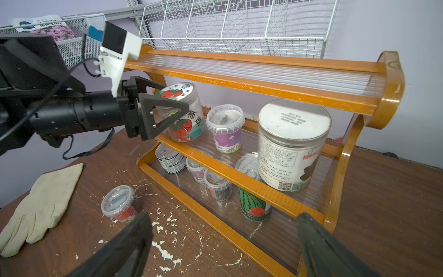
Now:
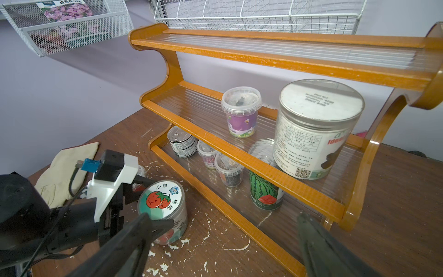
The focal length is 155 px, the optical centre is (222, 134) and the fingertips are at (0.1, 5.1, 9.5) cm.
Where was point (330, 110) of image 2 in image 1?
[302, 129]
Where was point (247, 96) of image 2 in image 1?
[231, 114]
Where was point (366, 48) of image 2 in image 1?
[330, 71]
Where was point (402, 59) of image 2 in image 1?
[358, 83]
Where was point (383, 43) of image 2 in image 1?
[343, 67]
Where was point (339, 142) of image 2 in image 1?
[313, 156]
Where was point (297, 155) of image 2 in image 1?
[278, 170]
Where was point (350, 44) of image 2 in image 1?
[317, 67]
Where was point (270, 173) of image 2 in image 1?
[255, 187]
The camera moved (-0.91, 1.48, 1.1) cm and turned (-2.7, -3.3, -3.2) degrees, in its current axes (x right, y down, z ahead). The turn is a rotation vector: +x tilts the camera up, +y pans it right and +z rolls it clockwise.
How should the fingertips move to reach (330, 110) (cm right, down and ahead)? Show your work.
Same point in image 1: (302, 129)
Lens distortion: small
Without the rotation = (302, 129) rotated by (2.7, 3.3, 3.2) degrees = (314, 126)
Disparity in x = 314 - 330 = -16 px
Pixels from centre = 314 - 222 = 92 px
Depth = (focal length · move right - pixels from centre · move ahead) / disparity = (155 · (-0.91) - 92 · 1.1) / (-16) = (-141.05 - 101.2) / (-16) = -242.25 / (-16) = 15.1 cm
Right of the camera ≈ 10.5 cm
Down from the camera ≈ -2.1 cm
Offset = (right, down, depth) - fingertips = (10.5, -2.1, 15.1) - (0.1, 5.1, 9.5) = (10.4, -7.2, 5.6) cm
Would the fingertips close on that exact spot? no
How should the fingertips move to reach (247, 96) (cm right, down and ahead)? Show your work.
Same point in image 1: (231, 114)
Lens distortion: small, but non-square pixels can throw off triangulation
Depth by eye ≈ 26.8 cm
Right of the camera ≈ 4.4 cm
Down from the camera ≈ -6.1 cm
Offset = (right, down, depth) - fingertips = (4.4, -6.1, 26.8) - (0.1, 5.1, 9.5) = (4.3, -11.2, 17.3) cm
Would the fingertips close on that exact spot? no
